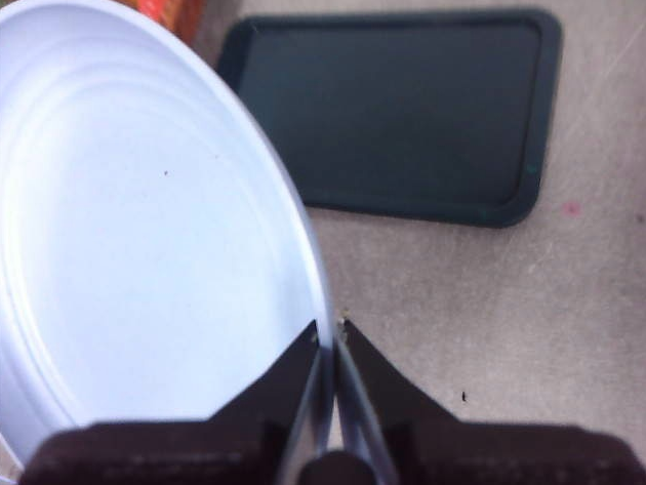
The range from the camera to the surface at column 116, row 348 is 19.0 cm.
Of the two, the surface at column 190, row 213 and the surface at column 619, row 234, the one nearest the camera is the surface at column 190, row 213.
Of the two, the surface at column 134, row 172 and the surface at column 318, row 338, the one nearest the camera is the surface at column 318, row 338.
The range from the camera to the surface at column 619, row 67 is 30.4 cm.
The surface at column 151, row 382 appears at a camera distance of 18.5 cm.
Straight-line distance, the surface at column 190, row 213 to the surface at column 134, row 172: 2.6 cm.
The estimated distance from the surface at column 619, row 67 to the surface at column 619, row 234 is 11.6 cm.
